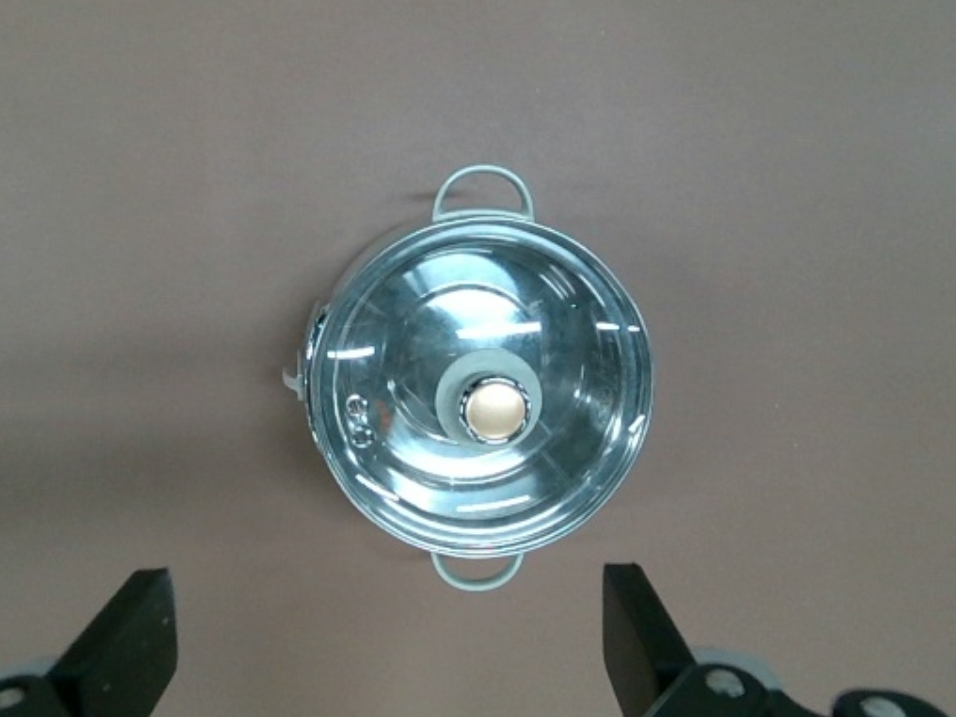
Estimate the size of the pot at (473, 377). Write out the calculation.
Real size ≈ 24.1 cm
Opposite edges: (354, 505), (601, 262)
Apparent size = √((601 − 354)² + (505 − 262)²) = 346 px
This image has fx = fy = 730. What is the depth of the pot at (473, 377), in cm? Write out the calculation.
Distance = focal length × real size ÷ apparent size = 730 × 24.1 ÷ 346 = 50.8 cm
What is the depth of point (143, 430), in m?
0.62
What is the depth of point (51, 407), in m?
0.61
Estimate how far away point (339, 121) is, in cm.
60.4
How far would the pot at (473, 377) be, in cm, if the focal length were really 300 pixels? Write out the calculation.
Distance = focal length × real size ÷ apparent size = 300 × 24.1 ÷ 346 = 20.9 cm
